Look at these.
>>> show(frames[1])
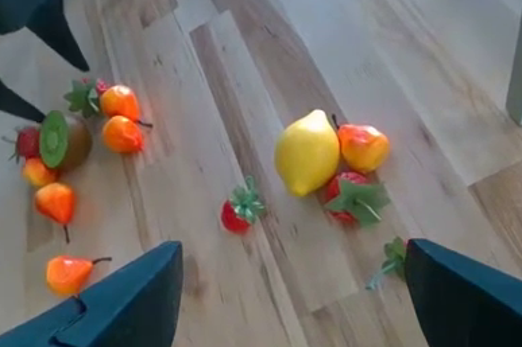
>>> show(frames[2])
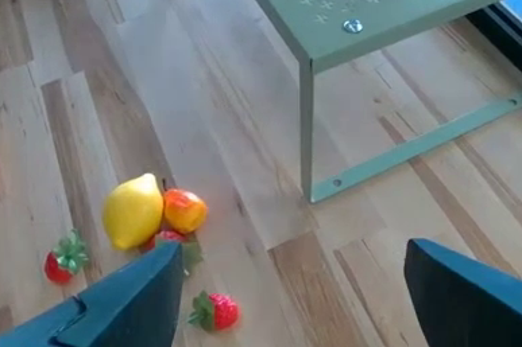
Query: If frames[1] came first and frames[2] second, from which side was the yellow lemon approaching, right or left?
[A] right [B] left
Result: [A]
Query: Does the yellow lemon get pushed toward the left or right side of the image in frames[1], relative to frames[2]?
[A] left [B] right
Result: [B]
